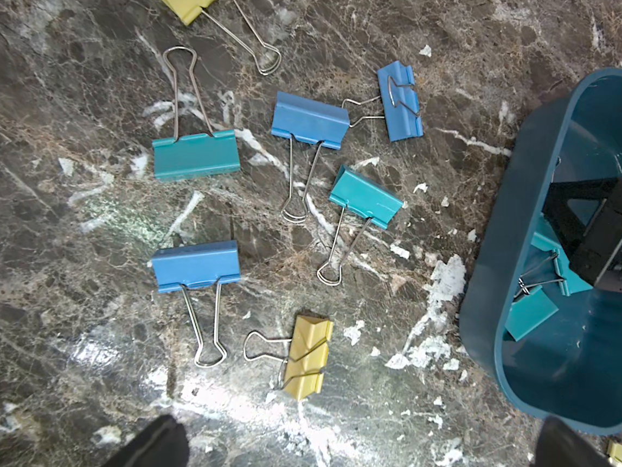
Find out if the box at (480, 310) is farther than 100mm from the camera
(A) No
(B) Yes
(B) Yes

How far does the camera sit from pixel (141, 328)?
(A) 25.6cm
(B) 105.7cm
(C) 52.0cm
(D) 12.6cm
(A) 25.6cm

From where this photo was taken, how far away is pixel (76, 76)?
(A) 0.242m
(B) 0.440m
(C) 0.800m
(A) 0.242m

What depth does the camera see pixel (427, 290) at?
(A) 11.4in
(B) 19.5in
(A) 11.4in

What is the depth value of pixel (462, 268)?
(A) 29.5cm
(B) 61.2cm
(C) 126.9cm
(A) 29.5cm

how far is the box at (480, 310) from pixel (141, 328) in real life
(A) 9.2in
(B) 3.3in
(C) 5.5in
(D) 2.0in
(A) 9.2in

